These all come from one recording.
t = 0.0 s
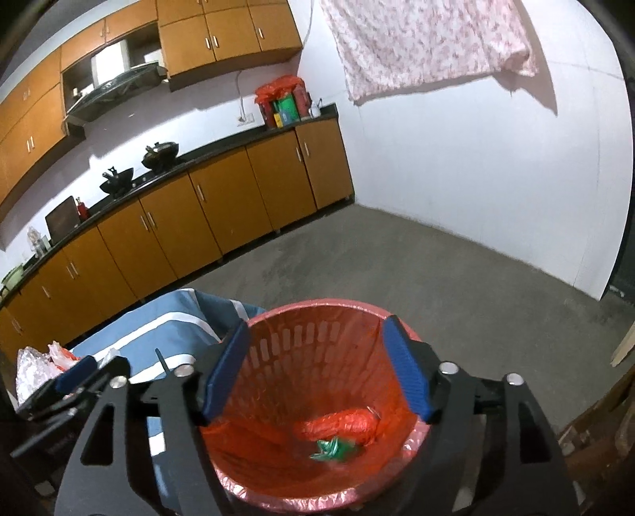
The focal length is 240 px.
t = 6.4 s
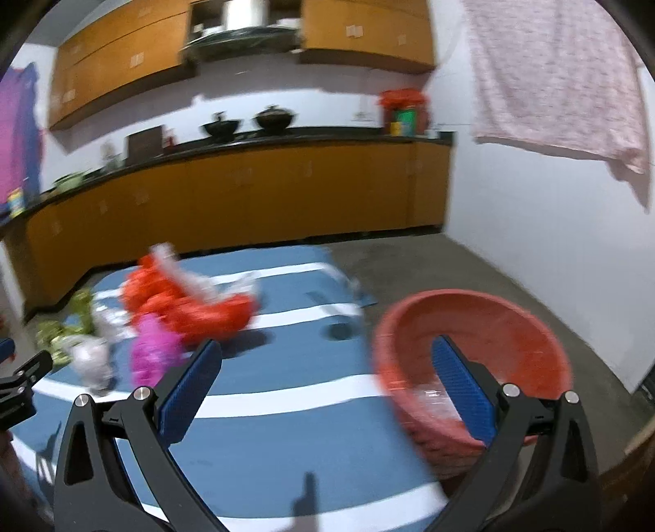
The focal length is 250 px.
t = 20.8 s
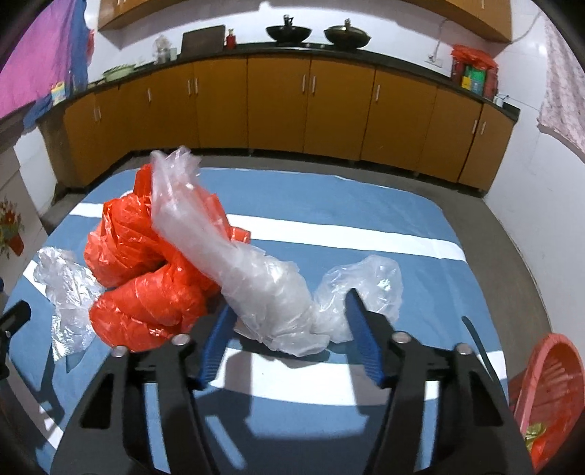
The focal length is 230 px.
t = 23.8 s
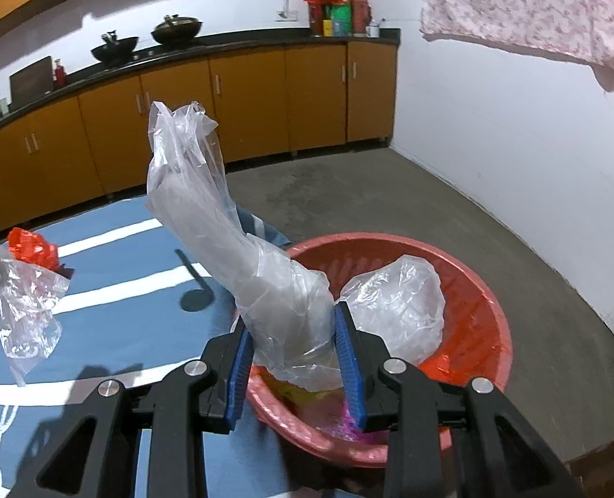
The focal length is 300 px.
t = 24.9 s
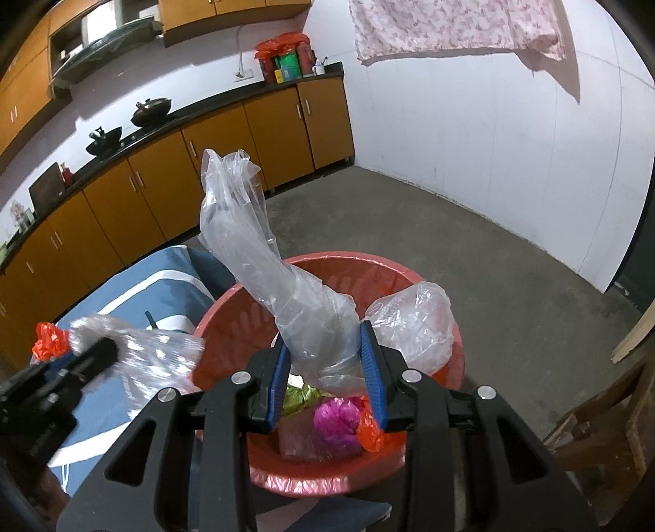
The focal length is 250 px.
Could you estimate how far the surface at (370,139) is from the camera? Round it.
I'd estimate 1.64m.
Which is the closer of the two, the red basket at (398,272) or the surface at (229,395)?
The surface at (229,395) is nearer the lens.
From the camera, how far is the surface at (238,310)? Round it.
Approximately 0.29m.
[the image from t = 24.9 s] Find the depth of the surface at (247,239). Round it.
0.08m, roughly.
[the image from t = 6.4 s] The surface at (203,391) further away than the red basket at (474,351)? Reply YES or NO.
NO
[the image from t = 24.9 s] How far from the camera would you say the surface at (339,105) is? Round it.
Estimated at 1.59m.
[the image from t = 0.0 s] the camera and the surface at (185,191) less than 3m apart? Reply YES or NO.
YES
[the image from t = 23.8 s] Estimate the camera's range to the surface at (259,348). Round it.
Maybe 0.10m.
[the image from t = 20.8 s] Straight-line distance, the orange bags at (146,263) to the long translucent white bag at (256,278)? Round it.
~0.09m
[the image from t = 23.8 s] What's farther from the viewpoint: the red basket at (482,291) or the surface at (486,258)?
Farther: the surface at (486,258)
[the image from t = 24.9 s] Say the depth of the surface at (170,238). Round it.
1.46m from the camera.
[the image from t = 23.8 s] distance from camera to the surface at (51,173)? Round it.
Roughly 1.20m from the viewpoint.
